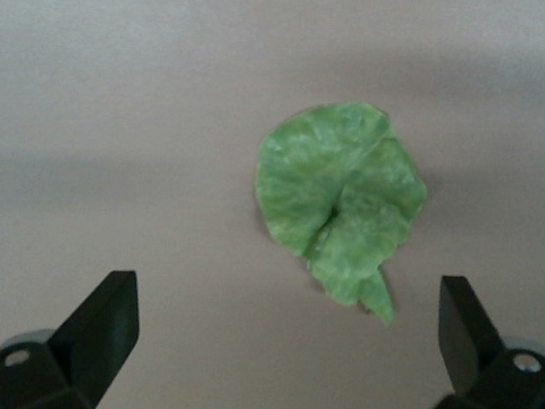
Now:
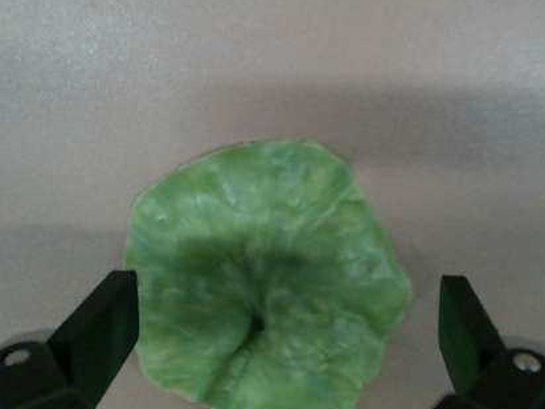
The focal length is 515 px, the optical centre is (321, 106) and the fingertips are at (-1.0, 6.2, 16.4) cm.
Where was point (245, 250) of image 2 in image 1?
[327, 167]
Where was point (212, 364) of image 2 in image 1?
[309, 233]
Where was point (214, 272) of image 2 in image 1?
[309, 181]
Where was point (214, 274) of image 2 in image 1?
[309, 182]
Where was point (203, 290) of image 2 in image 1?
[303, 191]
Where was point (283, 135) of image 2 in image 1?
[347, 98]
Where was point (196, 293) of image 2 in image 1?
[299, 192]
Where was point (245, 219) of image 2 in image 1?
[327, 149]
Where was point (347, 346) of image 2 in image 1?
[387, 223]
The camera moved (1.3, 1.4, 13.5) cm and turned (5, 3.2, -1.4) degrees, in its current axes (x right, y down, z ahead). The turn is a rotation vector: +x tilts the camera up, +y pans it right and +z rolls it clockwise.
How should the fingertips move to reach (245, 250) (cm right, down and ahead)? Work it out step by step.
Match in image 1: (327, 167)
Lens distortion: small
Without the rotation = (327, 167) rotated by (-5, -3.2, 1.4) degrees = (296, 213)
Parallax in x = 296 − 245 = 51 px
Pixels from centre = 296 − 321 = -25 px
Depth = (focal length × move right − pixels from centre × move ahead) ÷ parallax = (515 × 1.3 − (-25) × 13.5) ÷ 51 = (669.5 − (-337.5)) ÷ 51 = 1007 ÷ 51 = 19.7 cm
Right of the camera = (x − centre x) × depth ÷ focal length = (245 − 321) × 19.7 ÷ 515 = -2.9 cm
Down from the camera = (y − centre y) × depth ÷ focal length = (250 − 106) × 19.7 ÷ 515 = 5.5 cm
Offset = (right, down, depth) − fingertips = (-2.9, 5.5, 19.7) − (-1.0, 6.2, 16.4) = (-1.9, -0.7, 3.3) cm
Between the fingers? no
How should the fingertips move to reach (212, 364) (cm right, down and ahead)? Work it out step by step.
Match in image 1: (309, 233)
Lens distortion: small
Without the rotation = (309, 233) rotated by (-5, -3.2, 1.4) degrees = (276, 282)
Parallax in y = 282 − 364 = -82 px
Pixels from centre = 282 − 106 = 176 px
Depth = (focal length × move down − pixels from centre × move ahead) ÷ parallax = (515 × 1.4 − 176 × 13.5) ÷ (-82) = (721 − 2376) ÷ (-82) = -1655 ÷ (-82) = 20.2 cm
Right of the camera = (x − centre x) × depth ÷ focal length = (212 − 321) × 20.2 ÷ 515 = -4.3 cm
Down from the camera = (y − centre y) × depth ÷ focal length = (364 − 106) × 20.2 ÷ 515 = 10.1 cm
Offset = (right, down, depth) − fingertips = (-4.3, 10.1, 20.2) − (-1.0, 6.2, 16.4) = (-3.3, 3.9, 3.8) cm
Between the fingers? no
